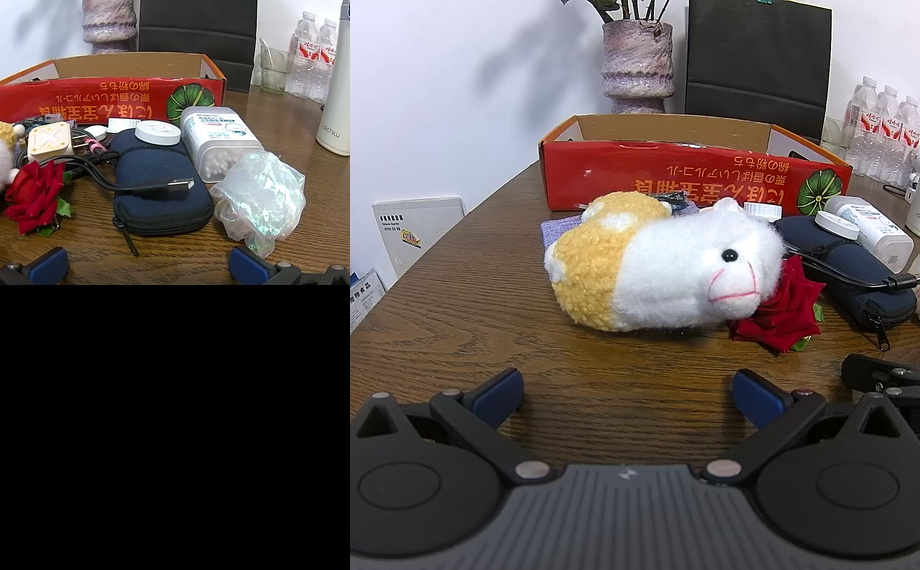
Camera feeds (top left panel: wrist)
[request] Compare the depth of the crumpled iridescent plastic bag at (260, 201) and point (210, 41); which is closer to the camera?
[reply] The crumpled iridescent plastic bag at (260, 201)
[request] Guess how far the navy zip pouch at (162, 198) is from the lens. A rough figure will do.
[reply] 15 cm
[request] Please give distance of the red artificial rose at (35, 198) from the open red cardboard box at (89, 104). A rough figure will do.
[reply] 17 cm
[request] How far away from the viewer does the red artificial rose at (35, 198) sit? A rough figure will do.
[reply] 15 cm
